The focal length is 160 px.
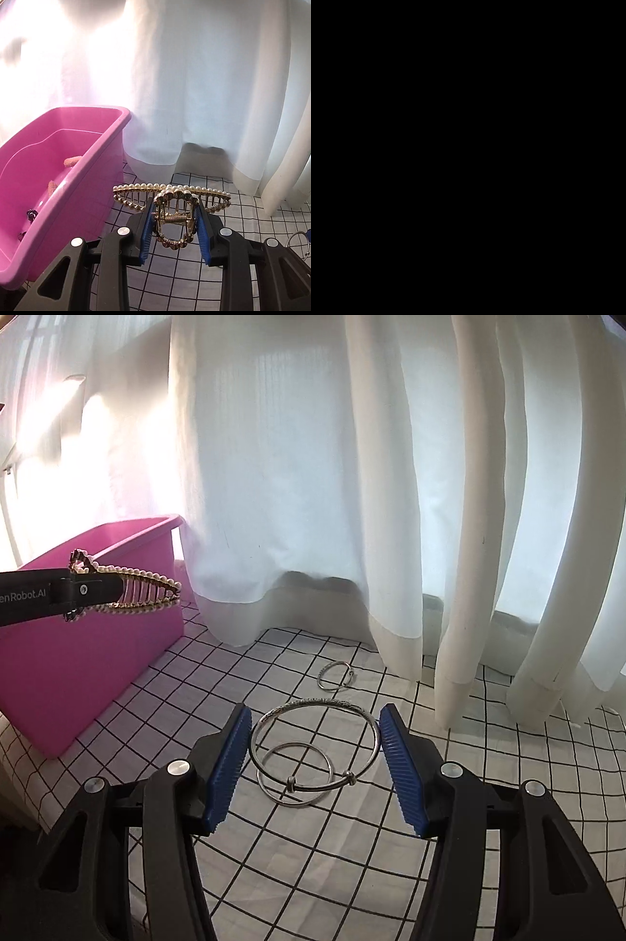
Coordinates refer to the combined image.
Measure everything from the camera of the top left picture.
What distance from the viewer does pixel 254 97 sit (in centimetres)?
23.9

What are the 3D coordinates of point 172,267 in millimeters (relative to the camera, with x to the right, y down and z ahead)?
(25, 203, 232)

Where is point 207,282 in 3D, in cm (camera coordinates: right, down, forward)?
(8.5, 22.9, 20.1)

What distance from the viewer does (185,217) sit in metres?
0.106

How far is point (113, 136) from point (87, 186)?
0.271 feet

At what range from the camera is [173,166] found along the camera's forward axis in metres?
0.369

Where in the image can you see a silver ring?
(295, 243)

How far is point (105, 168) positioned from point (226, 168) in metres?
0.310

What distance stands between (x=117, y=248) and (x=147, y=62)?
255mm

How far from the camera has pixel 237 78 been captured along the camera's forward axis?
26.7 cm

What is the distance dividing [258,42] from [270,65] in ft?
0.184

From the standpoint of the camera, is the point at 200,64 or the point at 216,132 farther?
the point at 216,132

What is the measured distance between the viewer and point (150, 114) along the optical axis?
288 millimetres

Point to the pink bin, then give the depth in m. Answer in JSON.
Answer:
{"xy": [90, 155], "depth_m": 0.183}

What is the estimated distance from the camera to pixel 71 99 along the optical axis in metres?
0.343

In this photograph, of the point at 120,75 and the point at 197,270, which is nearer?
the point at 197,270

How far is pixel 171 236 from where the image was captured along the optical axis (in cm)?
28.1

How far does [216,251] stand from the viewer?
2.44 inches

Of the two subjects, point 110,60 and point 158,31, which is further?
point 110,60
